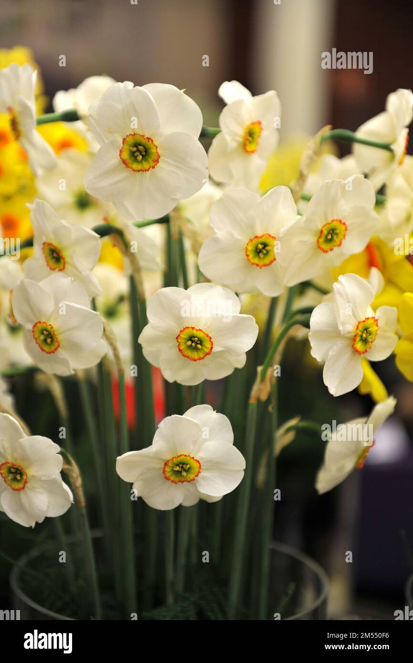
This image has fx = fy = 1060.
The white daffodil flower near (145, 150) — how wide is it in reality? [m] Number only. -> 0.066
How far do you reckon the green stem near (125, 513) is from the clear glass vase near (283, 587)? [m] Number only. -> 0.113
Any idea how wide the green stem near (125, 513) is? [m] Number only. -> 0.007
